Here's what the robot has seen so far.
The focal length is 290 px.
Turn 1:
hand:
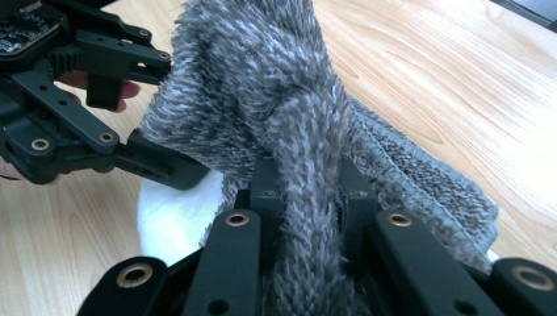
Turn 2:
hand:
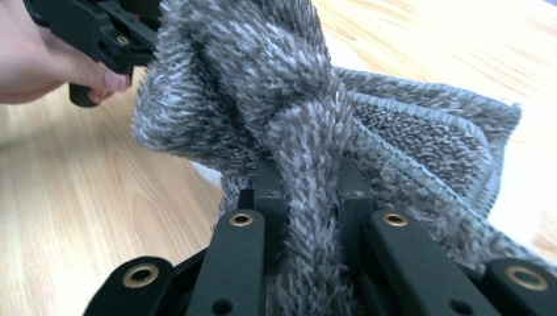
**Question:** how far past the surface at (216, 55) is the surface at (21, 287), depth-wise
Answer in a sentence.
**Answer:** Measured from the camera, the surface at (21, 287) sits behind the surface at (216, 55) by 142 millimetres.

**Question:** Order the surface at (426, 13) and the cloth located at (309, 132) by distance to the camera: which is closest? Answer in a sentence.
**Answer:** Between the surface at (426, 13) and the cloth located at (309, 132), the lens is nearest to the cloth located at (309, 132).

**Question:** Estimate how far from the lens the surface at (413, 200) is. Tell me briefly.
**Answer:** The depth of the surface at (413, 200) is 105 millimetres.

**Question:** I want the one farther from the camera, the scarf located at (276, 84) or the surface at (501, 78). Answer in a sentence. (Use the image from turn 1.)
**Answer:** Looking at the scarf located at (276, 84) and the surface at (501, 78), the one further back is the surface at (501, 78).

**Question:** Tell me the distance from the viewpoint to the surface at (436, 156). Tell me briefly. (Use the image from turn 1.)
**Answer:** The surface at (436, 156) is at a depth of 234 millimetres.

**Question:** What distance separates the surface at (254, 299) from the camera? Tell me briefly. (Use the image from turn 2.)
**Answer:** The surface at (254, 299) is at a depth of 48 millimetres.

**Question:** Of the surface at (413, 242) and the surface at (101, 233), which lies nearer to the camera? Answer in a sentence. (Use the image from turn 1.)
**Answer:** Of the surface at (413, 242) and the surface at (101, 233), nearest the camera position is the surface at (413, 242).

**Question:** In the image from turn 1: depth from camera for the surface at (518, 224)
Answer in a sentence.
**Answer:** In camera coordinates, the surface at (518, 224) has a depth of 204 millimetres.

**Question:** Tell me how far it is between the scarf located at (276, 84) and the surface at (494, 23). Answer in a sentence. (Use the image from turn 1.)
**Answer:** The distance separating the scarf located at (276, 84) and the surface at (494, 23) is roughly 337 millimetres.

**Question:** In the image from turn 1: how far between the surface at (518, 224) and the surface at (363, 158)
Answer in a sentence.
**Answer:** The surface at (518, 224) and the surface at (363, 158) are 167 millimetres apart.

